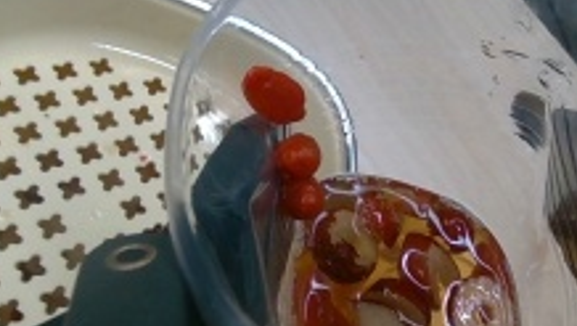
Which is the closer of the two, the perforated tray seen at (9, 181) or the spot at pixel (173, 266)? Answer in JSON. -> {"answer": "spot at pixel (173, 266)"}
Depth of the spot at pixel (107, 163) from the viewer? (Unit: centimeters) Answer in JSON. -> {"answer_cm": 19}
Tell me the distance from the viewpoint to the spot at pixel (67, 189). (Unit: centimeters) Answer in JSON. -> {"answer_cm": 18}
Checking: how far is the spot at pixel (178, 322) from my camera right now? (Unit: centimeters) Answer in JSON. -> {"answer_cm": 6}
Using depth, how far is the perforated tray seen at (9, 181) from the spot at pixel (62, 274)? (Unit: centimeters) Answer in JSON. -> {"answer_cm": 3}
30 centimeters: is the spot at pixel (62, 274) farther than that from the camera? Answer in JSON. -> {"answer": false}
